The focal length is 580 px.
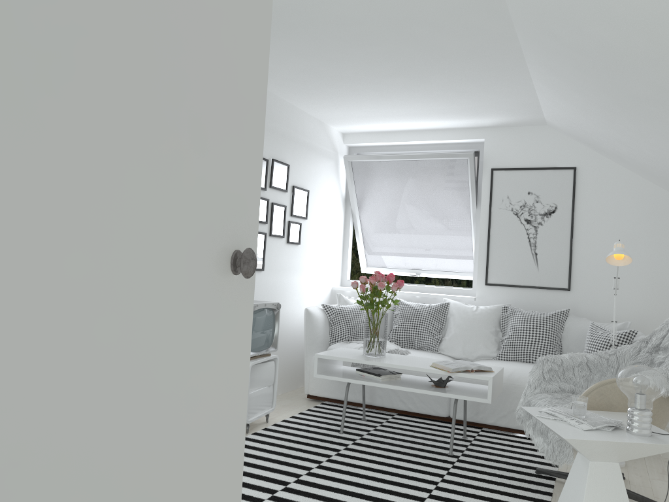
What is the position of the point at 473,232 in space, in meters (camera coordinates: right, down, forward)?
(1.35, -0.18, 5.62)

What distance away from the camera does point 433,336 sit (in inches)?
192

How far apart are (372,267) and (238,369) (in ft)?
18.2

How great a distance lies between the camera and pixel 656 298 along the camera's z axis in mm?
4721

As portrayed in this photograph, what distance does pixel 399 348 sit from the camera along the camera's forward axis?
190 inches

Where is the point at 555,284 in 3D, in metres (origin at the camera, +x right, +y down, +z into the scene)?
(1.92, 0.29, 5.04)

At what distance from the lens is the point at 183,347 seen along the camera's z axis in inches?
27.3

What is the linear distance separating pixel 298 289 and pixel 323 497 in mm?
2542

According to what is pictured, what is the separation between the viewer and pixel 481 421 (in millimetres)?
4203

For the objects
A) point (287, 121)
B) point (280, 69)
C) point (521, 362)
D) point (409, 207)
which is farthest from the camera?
point (409, 207)

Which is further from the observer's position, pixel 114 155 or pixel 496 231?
pixel 496 231

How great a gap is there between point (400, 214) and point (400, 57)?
7.71ft

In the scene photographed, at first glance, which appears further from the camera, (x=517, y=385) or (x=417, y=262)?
(x=417, y=262)

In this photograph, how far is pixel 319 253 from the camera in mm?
5560

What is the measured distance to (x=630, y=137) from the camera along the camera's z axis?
387 cm

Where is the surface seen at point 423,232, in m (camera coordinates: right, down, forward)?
(0.90, -0.19, 5.87)

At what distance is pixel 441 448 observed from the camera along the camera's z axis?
3711mm

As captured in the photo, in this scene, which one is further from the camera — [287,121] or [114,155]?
[287,121]

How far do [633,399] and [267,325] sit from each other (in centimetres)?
235

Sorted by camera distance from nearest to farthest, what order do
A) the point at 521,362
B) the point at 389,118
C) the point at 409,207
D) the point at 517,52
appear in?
1. the point at 517,52
2. the point at 521,362
3. the point at 389,118
4. the point at 409,207

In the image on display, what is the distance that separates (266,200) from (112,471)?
4056 mm

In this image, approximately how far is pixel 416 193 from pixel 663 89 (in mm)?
3077

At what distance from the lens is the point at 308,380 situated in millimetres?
4834
